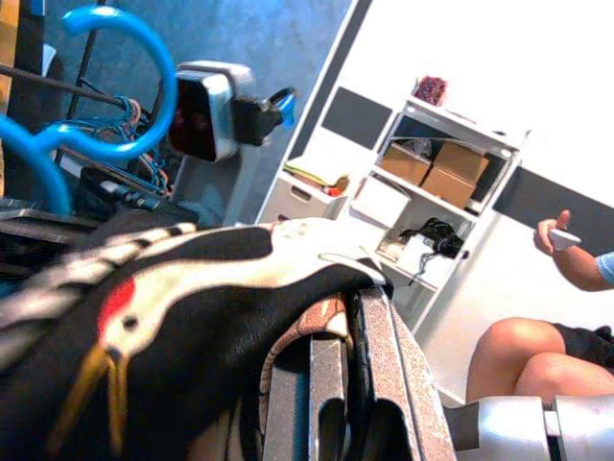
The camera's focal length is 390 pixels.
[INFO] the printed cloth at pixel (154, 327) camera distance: 0.079 m
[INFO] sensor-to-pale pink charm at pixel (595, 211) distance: no pale pink charm in this image
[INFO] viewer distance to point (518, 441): 0.242 m
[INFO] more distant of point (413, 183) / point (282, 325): point (413, 183)
